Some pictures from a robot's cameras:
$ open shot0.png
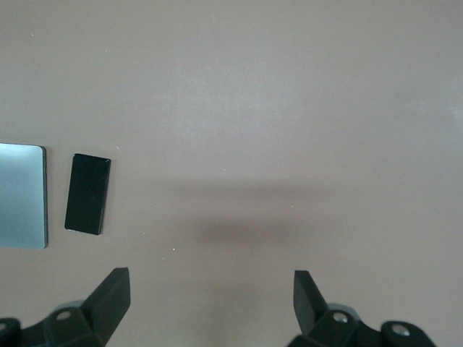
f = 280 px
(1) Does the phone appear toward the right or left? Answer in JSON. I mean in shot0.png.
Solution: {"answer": "left"}
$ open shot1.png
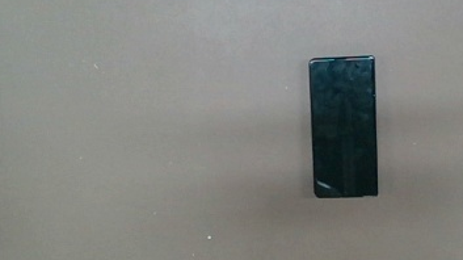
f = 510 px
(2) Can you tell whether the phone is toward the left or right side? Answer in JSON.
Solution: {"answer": "right"}
